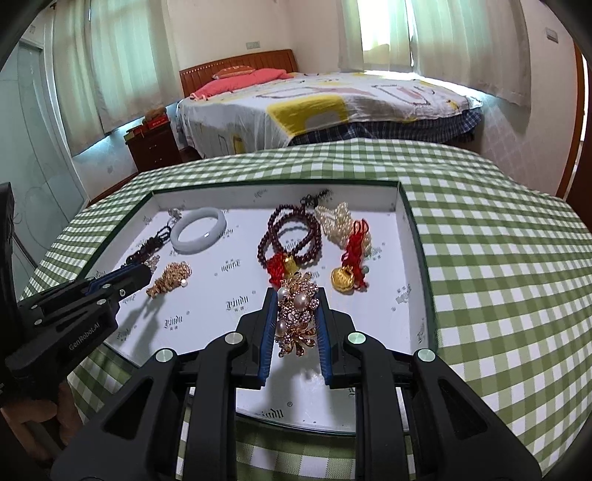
**Question:** Camera distance of the surface at (349,87)? Use millimetres.
**Answer:** approximately 706 millimeters

**Question:** Which is the far one, the surface at (214,335) or the surface at (201,248)?
**Answer:** the surface at (201,248)

**Question:** Which is further off, the surface at (346,47) or the surface at (263,346)?
**Answer:** the surface at (346,47)

**Question:** From the camera's viewpoint, is the surface at (215,109) closer in than the surface at (445,236)? (Y/N)
**Answer:** N

**Question:** Based on this photo, what's the distance between the surface at (346,47) and the surface at (214,335)? Use millimetres.
**Answer:** approximately 2238 millimeters

**Question:** Find the real distance, not the image one, between the surface at (201,248) and the surface at (349,87). Use millimetres.
**Answer:** approximately 812 millimeters

**Question:** If I drew a straight line from the surface at (215,109) to the surface at (263,346), how long would it be? Use millimetres.
**Answer:** approximately 931 millimeters

